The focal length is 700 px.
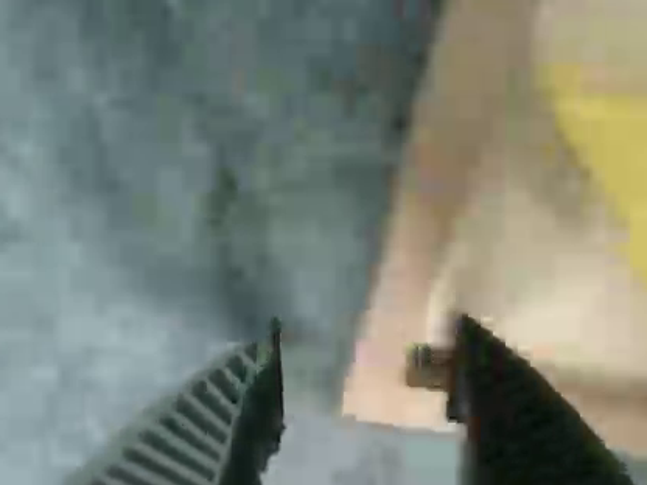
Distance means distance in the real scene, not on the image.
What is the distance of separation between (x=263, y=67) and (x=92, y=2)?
0.022m

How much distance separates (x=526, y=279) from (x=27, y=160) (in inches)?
3.18

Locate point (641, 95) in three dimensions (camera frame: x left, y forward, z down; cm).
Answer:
(-4.7, 10.2, -2.2)

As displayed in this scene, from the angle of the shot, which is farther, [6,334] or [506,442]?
[6,334]

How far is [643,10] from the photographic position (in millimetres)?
96

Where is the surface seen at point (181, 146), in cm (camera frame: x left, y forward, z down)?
(2.0, 10.1, -1.3)

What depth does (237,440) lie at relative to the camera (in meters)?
0.099

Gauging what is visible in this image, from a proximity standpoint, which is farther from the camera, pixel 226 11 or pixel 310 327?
pixel 310 327

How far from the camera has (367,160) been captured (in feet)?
0.338

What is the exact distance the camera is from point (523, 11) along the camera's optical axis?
0.094 meters

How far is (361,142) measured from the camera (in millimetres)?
101

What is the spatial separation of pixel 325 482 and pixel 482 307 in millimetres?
49

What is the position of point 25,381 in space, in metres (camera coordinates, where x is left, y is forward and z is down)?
(0.051, 0.122, 0.024)

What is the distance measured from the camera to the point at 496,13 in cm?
9.4

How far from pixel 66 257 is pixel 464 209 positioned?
61 millimetres

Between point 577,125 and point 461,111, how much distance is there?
18 mm

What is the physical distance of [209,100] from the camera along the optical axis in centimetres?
9.7

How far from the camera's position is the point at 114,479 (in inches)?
3.54

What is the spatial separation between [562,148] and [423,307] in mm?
33

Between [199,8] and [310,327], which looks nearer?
[199,8]

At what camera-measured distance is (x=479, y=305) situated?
0.123m
